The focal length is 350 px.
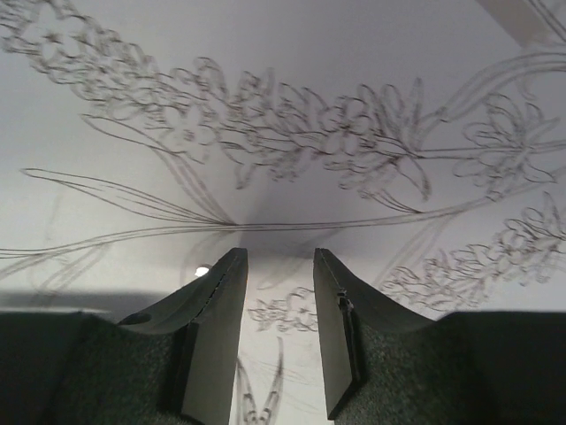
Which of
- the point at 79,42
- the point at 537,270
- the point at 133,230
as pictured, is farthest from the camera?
the point at 537,270

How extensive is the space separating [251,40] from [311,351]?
143 millimetres

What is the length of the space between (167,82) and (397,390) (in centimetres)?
12.2

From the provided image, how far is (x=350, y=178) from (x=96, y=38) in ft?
0.351

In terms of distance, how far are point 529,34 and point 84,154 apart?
0.178 m

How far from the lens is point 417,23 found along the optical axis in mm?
128

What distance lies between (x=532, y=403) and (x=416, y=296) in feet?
0.487

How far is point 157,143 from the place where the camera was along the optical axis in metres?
0.134

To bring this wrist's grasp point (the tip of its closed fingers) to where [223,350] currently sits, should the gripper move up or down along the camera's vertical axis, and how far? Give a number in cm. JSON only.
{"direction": "down", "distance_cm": 1.8}

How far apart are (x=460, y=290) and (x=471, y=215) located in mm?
40

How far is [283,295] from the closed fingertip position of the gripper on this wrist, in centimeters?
2.4

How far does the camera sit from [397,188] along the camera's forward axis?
149 millimetres

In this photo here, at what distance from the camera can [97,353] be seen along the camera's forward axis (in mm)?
37

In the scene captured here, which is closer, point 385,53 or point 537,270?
point 385,53

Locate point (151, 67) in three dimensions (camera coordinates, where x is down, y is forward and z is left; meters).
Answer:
(-0.053, 0.124, 0.048)

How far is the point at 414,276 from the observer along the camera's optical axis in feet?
0.544

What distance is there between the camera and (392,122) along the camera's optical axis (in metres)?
0.140

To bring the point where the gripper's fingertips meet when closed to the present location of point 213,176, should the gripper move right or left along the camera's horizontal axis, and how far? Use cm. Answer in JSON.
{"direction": "left", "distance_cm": 2.3}

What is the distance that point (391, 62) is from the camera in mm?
132

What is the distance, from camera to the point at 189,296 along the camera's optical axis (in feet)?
0.295

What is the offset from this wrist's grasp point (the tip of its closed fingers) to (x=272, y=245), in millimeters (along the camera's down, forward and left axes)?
(-4, 4, 0)

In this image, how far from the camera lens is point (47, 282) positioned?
0.487ft

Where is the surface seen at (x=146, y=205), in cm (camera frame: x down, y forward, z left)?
(-0.4, 14.1, 5.7)

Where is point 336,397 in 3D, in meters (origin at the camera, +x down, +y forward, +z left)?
(0.046, 0.086, -0.013)

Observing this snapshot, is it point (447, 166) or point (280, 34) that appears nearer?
point (280, 34)

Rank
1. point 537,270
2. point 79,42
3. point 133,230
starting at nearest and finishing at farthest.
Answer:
point 79,42 → point 133,230 → point 537,270

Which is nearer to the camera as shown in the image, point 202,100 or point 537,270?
point 202,100
